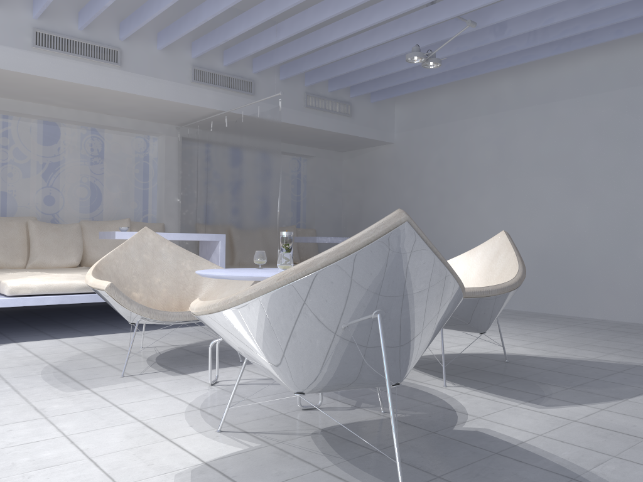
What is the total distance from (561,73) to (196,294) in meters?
4.33

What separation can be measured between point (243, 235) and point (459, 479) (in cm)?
389

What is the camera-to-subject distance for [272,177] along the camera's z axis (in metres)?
4.93

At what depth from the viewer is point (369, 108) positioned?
22.8 ft

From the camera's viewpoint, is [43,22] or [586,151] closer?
[43,22]

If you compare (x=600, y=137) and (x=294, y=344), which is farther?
(x=600, y=137)

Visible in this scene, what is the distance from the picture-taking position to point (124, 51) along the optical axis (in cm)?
497

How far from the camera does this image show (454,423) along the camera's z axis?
6.83 ft

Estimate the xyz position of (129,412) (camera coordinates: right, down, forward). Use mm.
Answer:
(-745, 665, 2164)

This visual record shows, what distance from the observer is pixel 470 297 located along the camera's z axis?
2553 mm

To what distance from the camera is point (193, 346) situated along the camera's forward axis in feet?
11.6

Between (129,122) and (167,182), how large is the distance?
77 cm

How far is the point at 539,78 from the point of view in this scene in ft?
18.8

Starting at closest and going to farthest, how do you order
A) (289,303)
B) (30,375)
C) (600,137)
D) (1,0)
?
(289,303) < (30,375) < (1,0) < (600,137)

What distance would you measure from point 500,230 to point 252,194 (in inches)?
109

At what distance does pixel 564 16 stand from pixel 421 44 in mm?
1190

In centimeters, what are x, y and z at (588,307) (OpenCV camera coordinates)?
(255, 63, 532)

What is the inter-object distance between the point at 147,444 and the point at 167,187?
4798mm

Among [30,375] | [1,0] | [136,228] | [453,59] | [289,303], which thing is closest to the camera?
[289,303]

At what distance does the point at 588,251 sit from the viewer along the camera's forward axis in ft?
17.5

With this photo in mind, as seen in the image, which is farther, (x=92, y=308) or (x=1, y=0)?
(x=92, y=308)

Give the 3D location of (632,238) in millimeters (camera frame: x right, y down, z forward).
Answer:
(2806, -26, 5032)

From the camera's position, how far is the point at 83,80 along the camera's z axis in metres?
4.75
